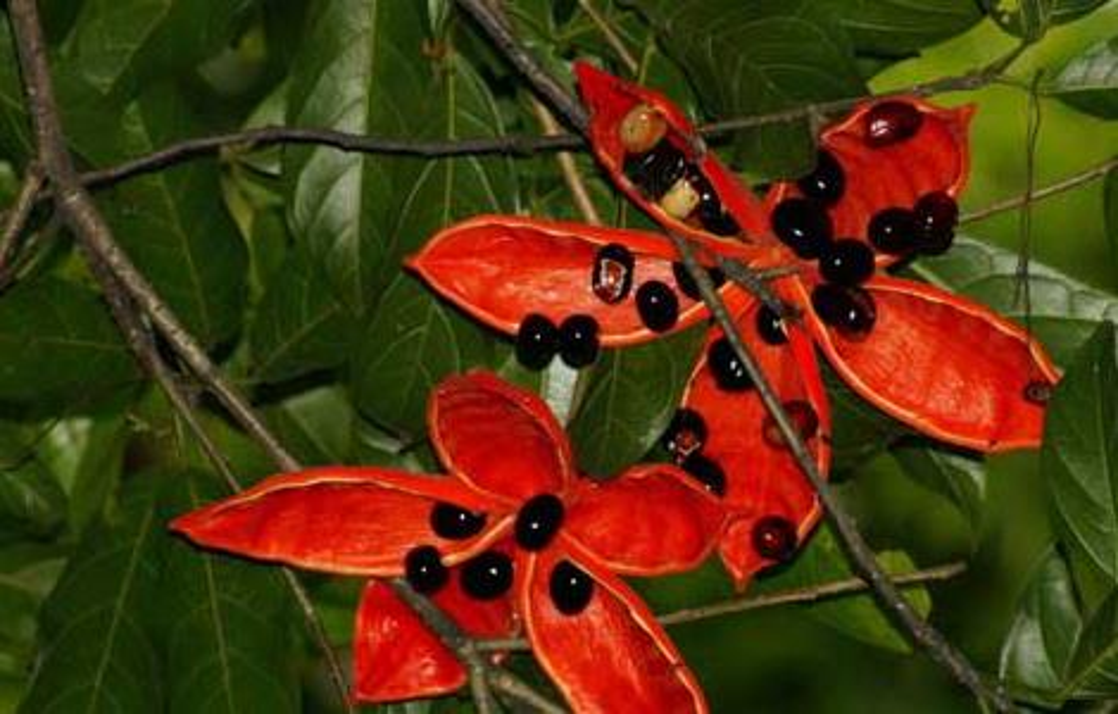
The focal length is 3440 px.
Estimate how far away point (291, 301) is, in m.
0.734
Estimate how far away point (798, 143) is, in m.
0.644
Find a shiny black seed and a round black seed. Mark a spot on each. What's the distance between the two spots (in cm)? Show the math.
Shiny black seed: at (845, 308), depth ≈ 65.2 cm
Round black seed: at (655, 170), depth ≈ 64.3 cm
Gap in the image plane ≈ 4.5 cm
Depth gap = 65.2 - 64.3 = 0.9 cm
Straight-line distance = √(gap in the image plane² + depth gap²) = √(4.5² + 0.9²) = 4.6 cm
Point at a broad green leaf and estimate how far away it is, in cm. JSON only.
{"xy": [177, 220], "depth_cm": 72.2}
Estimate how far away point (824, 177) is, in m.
0.656
